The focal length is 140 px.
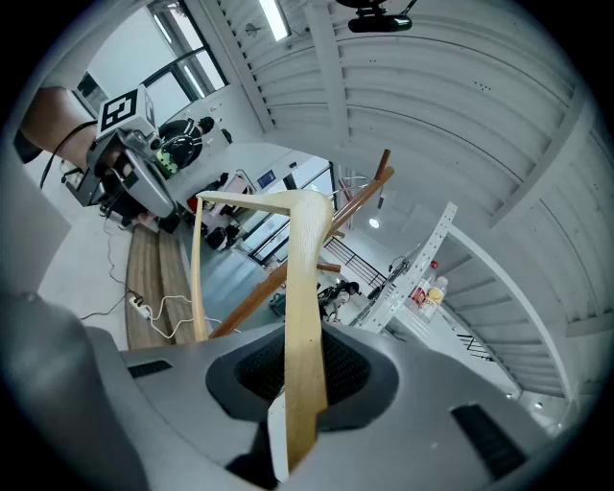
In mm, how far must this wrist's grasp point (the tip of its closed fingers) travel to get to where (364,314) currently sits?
964

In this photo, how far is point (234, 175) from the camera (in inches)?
102.11

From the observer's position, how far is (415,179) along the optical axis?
1353 millimetres

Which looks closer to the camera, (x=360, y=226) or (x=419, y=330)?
(x=419, y=330)

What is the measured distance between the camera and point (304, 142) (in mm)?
2186

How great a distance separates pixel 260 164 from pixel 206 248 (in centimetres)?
228.4

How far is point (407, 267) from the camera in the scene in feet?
3.094

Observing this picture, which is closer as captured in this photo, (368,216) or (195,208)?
(195,208)

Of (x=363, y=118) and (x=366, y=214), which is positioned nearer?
(x=363, y=118)

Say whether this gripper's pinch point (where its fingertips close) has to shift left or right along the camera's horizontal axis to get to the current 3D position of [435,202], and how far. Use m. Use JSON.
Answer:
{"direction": "right", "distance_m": 1.529}

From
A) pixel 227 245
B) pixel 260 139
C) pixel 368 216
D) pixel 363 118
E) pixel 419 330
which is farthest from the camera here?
pixel 368 216

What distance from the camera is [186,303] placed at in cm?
120.3

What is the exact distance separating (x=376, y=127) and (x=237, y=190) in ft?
8.506

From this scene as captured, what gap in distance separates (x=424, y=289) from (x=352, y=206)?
0.382 m

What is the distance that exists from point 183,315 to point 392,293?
1677 mm

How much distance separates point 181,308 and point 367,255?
621.8 cm

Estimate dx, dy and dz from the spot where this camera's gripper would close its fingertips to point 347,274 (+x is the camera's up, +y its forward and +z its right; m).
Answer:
(-1.202, 6.091, 1.802)

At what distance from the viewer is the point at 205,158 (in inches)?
77.21

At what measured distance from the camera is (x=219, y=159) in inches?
85.20

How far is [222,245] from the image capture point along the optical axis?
2967 mm

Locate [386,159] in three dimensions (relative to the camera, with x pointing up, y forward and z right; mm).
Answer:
(240, 337, 219)

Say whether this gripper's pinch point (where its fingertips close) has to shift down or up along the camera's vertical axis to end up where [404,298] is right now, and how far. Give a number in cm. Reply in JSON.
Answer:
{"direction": "down", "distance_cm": 11.5}

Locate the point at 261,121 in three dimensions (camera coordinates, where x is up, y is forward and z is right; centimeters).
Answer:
(253.6, 232.8, -92.3)

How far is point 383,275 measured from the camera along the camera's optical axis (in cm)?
552.3

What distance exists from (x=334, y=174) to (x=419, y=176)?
374.7cm

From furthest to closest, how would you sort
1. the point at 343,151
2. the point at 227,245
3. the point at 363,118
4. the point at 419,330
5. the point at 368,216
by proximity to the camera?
1. the point at 368,216
2. the point at 227,245
3. the point at 343,151
4. the point at 363,118
5. the point at 419,330

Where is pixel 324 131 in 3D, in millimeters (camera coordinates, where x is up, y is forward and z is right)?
(1707, 1824, 264)
